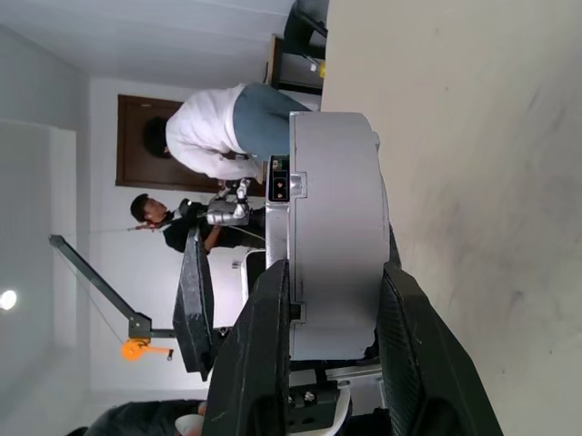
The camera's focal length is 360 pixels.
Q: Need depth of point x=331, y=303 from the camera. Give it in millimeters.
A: Around 90 millimeters
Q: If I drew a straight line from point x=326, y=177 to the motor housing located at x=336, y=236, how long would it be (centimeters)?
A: Around 1.6 centimeters
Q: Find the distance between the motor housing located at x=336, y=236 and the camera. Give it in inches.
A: Around 3.5 inches
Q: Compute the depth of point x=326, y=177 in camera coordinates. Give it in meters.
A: Around 0.094 meters
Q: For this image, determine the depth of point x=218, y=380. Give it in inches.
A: Around 2.5 inches
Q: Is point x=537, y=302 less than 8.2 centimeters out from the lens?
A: No
